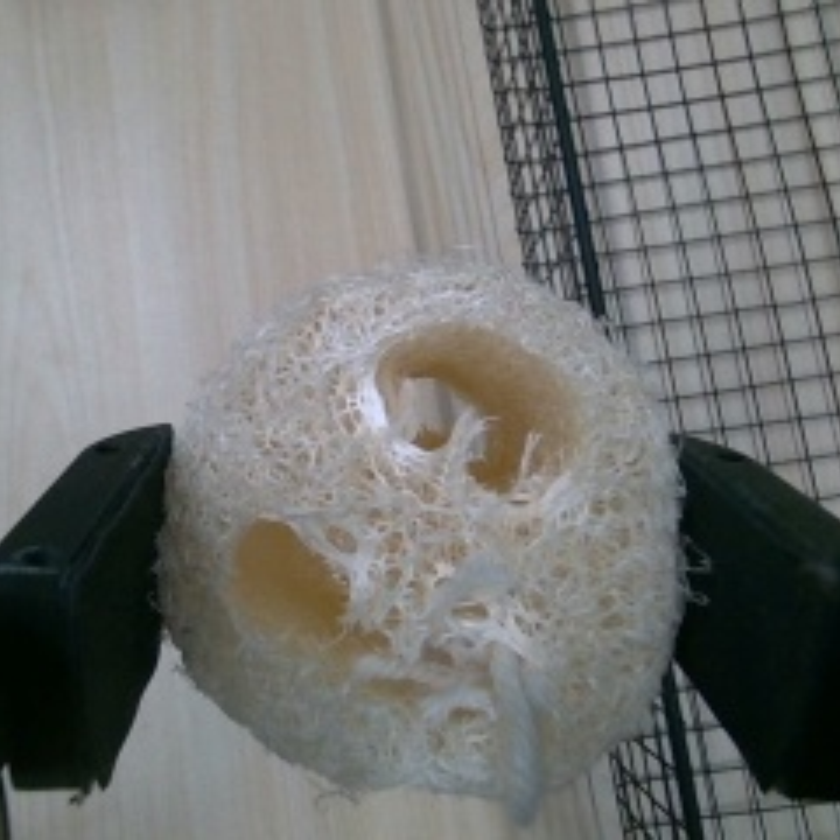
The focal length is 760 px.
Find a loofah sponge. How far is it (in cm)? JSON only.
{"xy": [421, 579], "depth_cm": 7.0}
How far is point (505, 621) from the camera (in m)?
0.07
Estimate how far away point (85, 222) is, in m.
0.28
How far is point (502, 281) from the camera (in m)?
0.08
